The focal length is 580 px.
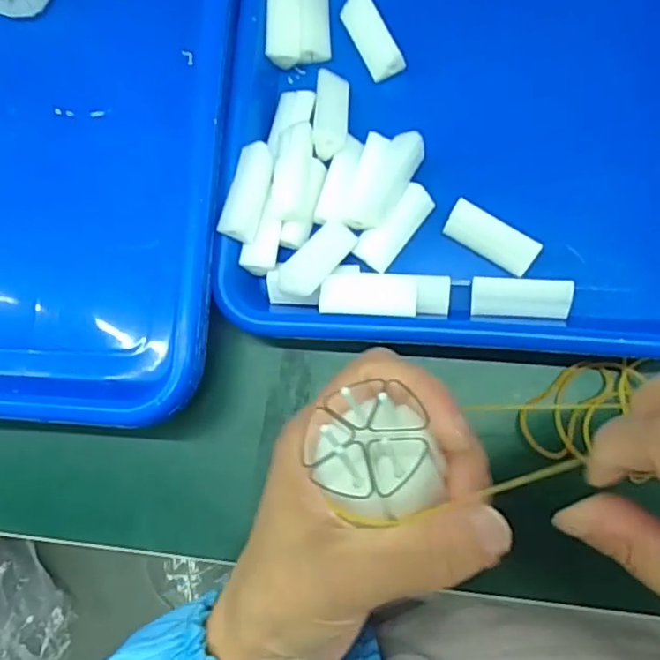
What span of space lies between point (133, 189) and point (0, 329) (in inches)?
3.95

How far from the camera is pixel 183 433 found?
11.71 inches

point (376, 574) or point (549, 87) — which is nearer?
point (376, 574)

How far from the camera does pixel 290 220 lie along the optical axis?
29.4 cm

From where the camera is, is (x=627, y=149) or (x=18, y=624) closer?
(x=627, y=149)

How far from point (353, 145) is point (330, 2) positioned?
0.095m

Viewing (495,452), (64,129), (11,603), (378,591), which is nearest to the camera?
(378,591)

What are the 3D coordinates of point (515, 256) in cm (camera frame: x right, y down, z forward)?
(9.1, -3.6, 28.4)

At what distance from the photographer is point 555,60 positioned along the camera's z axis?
324mm

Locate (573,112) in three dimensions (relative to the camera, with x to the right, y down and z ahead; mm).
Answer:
(132, -118, 314)

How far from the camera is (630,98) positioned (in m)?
0.306

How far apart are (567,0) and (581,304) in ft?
0.599

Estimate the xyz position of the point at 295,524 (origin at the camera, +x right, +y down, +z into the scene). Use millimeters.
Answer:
(-12, 66, 198)

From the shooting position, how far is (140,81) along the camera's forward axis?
0.318 meters

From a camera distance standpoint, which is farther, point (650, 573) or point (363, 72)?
point (363, 72)

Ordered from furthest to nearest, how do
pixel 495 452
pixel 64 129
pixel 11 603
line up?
pixel 11 603, pixel 64 129, pixel 495 452

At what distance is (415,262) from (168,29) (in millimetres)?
187

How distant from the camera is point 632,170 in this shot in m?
0.299

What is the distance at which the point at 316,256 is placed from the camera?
28.0 cm

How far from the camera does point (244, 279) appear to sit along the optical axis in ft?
0.957

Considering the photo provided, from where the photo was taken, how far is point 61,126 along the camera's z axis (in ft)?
1.049

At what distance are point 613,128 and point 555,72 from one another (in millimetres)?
47

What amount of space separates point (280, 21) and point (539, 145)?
6.07 inches
